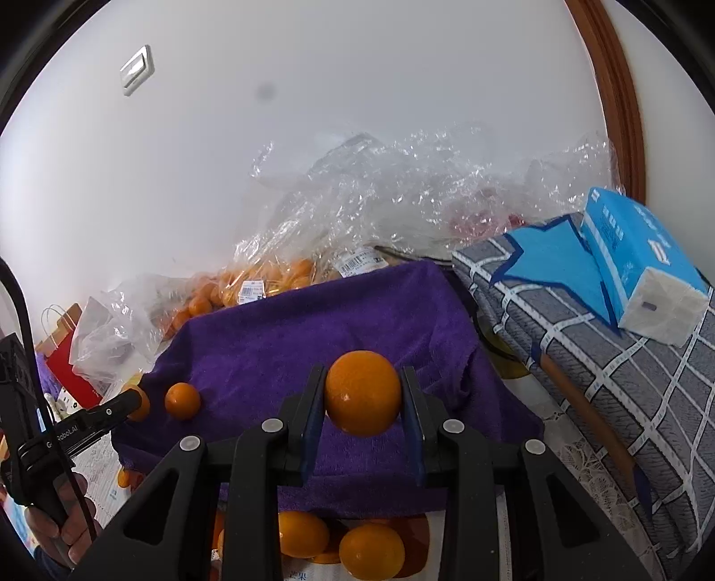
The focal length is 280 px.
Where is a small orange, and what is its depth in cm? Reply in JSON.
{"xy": [363, 392], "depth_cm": 10.1}
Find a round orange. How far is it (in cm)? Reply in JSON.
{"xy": [304, 533], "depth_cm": 10.3}
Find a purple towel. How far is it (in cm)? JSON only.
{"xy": [246, 355], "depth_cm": 28.1}
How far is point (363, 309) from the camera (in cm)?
28.0
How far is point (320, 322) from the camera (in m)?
0.29
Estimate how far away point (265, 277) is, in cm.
35.9
